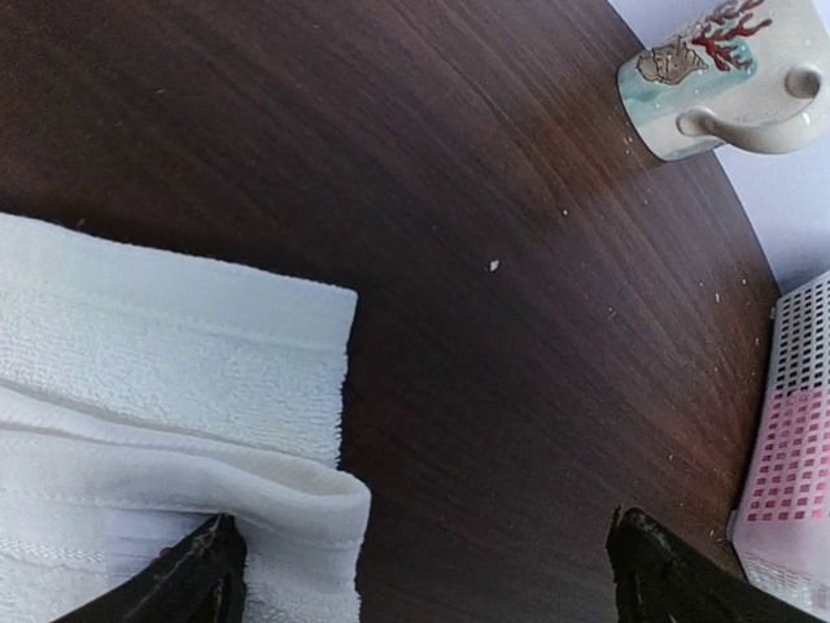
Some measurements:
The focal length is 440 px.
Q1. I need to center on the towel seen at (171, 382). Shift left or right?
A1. left

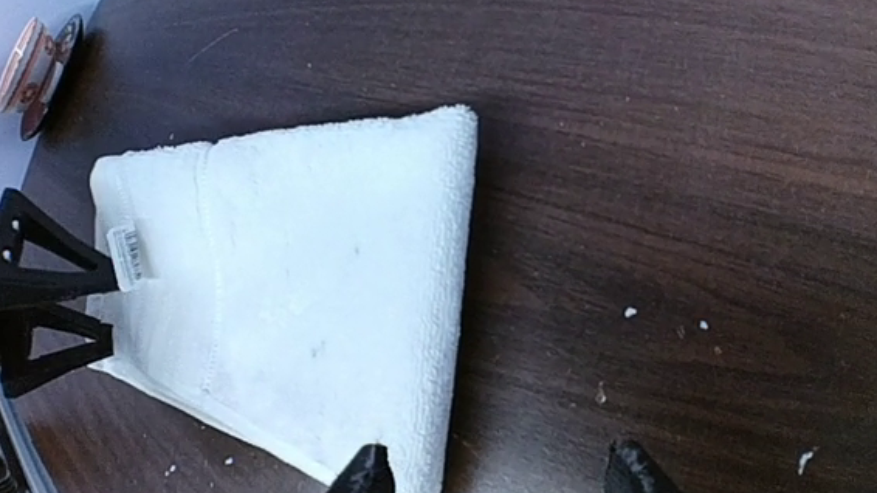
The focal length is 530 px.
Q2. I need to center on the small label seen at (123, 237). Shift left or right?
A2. left

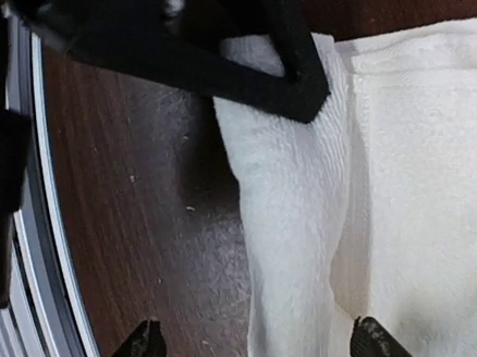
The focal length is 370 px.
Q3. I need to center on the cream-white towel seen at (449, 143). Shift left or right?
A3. right

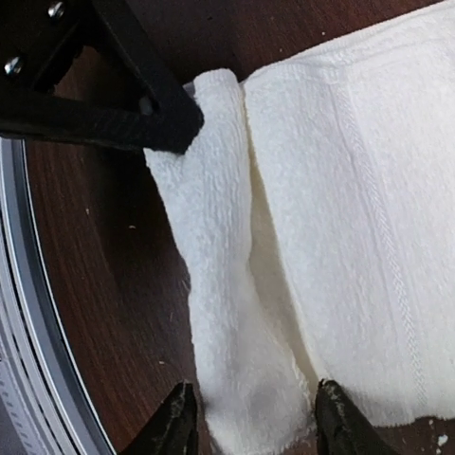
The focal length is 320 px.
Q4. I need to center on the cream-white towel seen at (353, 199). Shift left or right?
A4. right

